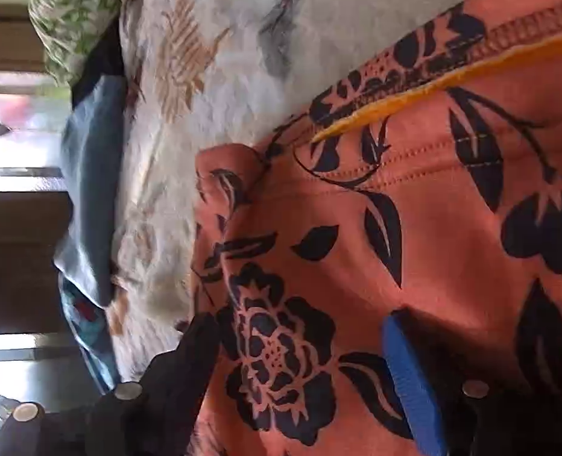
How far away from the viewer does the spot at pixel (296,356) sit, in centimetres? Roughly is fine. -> 14 cm.
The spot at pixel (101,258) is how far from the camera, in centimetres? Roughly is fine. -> 48 cm.
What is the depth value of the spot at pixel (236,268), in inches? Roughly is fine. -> 6 in.
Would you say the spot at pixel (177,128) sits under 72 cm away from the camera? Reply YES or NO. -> YES.
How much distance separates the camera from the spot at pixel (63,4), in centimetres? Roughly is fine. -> 40 cm.
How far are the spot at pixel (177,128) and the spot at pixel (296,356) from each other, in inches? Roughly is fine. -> 9 in.
